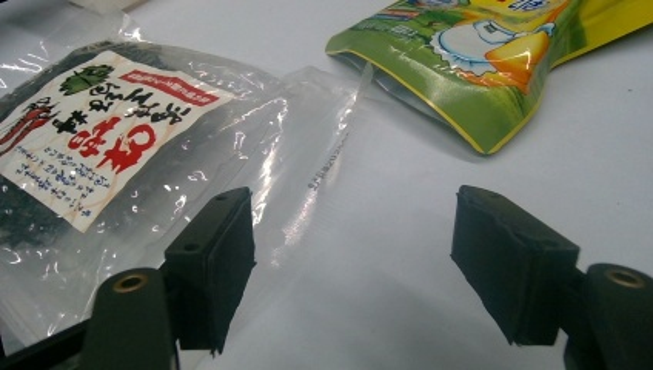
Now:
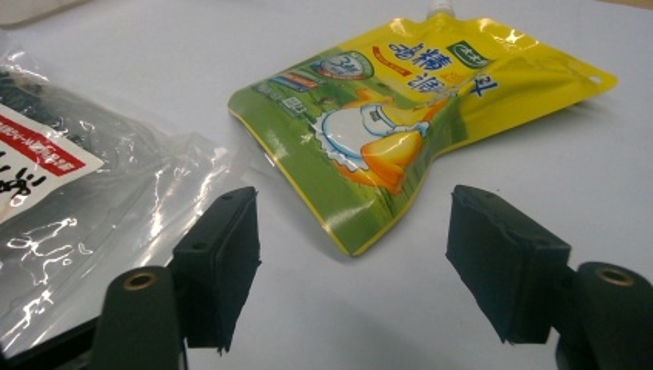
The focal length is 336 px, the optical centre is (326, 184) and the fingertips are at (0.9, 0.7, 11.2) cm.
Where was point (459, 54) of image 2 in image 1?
out of view
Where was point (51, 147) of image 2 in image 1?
[188, 86]
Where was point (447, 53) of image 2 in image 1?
out of view
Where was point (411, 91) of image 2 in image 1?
[515, 12]
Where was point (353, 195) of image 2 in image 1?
[483, 96]
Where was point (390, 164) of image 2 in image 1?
[518, 64]
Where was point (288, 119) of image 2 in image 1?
[402, 42]
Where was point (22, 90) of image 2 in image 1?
[148, 50]
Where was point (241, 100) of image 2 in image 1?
[342, 40]
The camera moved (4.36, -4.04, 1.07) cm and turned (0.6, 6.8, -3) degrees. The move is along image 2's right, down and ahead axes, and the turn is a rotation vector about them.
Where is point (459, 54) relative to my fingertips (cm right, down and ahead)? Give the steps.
Same point in image 1: out of view, so can't triangulate
Depth ~ 22.5 cm
Right of the camera = (x - centre x) * depth / focal length = (459 - 326) * 22.5 / 336 = 8.9 cm
Down from the camera = (y - centre y) * depth / focal length = (54 - 184) * 22.5 / 336 = -8.7 cm
Offset = (right, down, depth) - fingertips = (8.9, -8.7, 22.5) - (0.9, 0.7, 11.2) = (8.0, -9.4, 11.3) cm
Would the fingertips close on that exact spot? no
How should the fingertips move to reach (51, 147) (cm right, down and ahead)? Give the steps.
Same point in image 1: (188, 86)
Lens distortion: small
Without the rotation = (188, 86) rotated by (-0.6, -6.8, 3) degrees = (145, 76)
Parallax in x = 145 - 51 = 94 px
Pixels from centre = 145 - 326 = -181 px
Depth = (focal length * move right - pixels from centre * move ahead) / parallax = (336 * 4.36 - (-181) * 1.07) / 94 = (1464.96 - (-193.67)) / 94 = 1658.63 / 94 = 17.6 cm
Right of the camera = (x - centre x) * depth / focal length = (51 - 326) * 17.6 / 336 = -14.4 cm
Down from the camera = (y - centre y) * depth / focal length = (147 - 184) * 17.6 / 336 = -1.9 cm
Offset = (right, down, depth) - fingertips = (-14.4, -1.9, 17.6) - (0.9, 0.7, 11.2) = (-15.3, -2.6, 6.4) cm
Would the fingertips close on that exact spot? no
